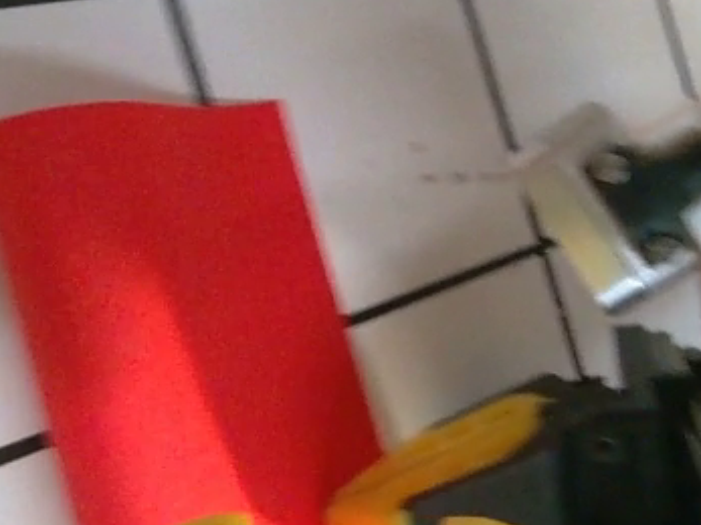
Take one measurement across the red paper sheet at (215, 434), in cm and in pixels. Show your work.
Real size ~ 8.0 cm
Endpoints: (65, 479), (361, 391)
Size in the image = sqrt((361 - 65)**2 + (479 - 391)**2) = 309 px
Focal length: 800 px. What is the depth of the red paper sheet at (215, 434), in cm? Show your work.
Depth = focal length * real size / size in the image = 800 * 8.0 / 309 = 20.7 cm
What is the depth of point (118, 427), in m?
0.186
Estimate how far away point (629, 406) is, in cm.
16.6
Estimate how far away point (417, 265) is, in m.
0.235
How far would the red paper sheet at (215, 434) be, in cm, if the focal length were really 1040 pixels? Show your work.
Depth = focal length * real size / size in the image = 1040 * 8.0 / 309 = 26.9 cm
